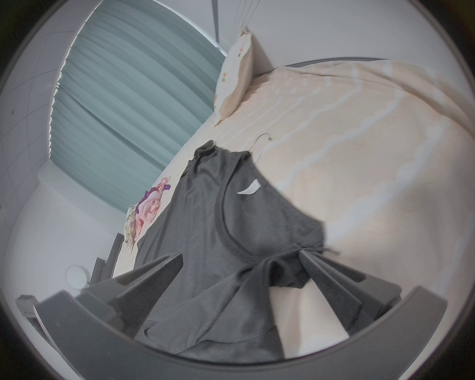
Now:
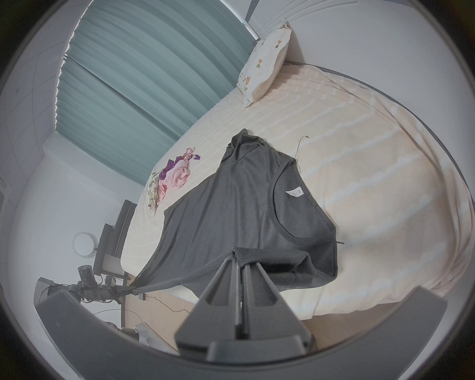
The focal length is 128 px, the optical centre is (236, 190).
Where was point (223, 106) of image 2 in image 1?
[200, 130]
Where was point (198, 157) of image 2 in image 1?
[169, 187]
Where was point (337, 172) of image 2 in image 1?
[323, 182]
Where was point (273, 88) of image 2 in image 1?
[243, 101]
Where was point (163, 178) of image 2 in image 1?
[138, 212]
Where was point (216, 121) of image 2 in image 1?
[191, 146]
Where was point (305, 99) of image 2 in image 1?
[272, 100]
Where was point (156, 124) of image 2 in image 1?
[143, 155]
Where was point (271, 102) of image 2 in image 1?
[238, 115]
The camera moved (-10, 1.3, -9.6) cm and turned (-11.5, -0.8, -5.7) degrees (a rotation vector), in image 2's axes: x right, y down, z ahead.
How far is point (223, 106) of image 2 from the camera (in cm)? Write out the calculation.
Match in image 1: (200, 130)
Lens distortion: too large to triangulate
Depth by eye ≈ 87.4 cm
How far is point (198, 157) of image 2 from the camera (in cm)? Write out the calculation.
Match in image 1: (169, 187)
Lens distortion: too large to triangulate
Depth by eye ≈ 64.4 cm
